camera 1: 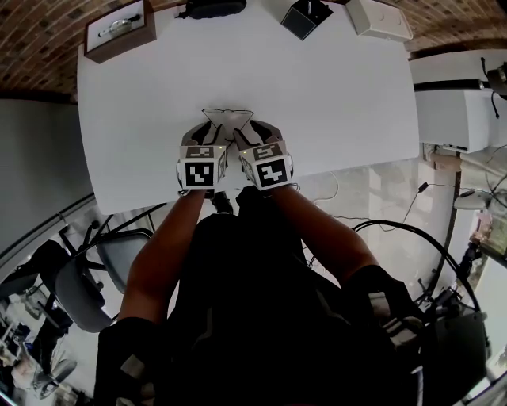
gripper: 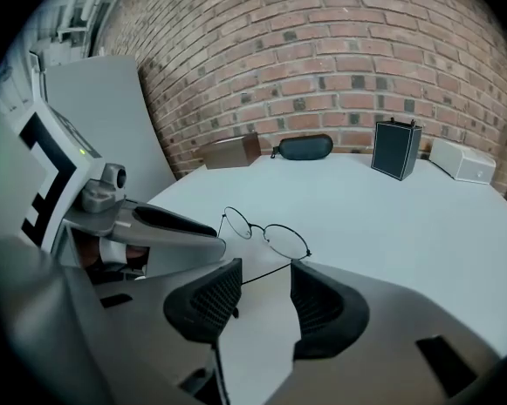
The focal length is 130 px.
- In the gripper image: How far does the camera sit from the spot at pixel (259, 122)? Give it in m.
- Approx. 0.437 m.
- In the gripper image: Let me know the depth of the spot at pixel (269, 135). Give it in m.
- Approx. 0.454 m.
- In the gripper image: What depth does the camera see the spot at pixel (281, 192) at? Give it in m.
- Approx. 0.267 m.
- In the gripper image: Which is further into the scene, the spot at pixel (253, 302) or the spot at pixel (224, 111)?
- The spot at pixel (224, 111).
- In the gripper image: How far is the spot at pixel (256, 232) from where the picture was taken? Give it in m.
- Approx. 0.201 m.
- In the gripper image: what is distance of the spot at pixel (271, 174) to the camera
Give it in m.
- Approx. 0.345 m.
